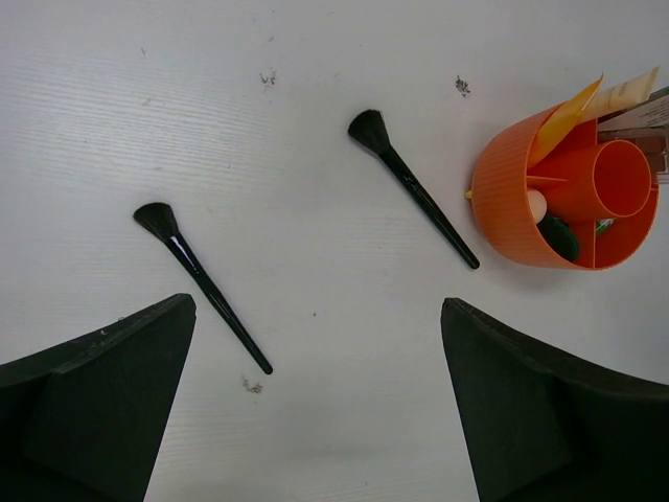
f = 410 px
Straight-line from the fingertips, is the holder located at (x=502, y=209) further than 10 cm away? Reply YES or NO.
YES
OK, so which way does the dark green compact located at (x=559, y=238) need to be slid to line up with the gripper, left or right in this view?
left
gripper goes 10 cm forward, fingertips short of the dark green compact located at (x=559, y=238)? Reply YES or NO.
YES
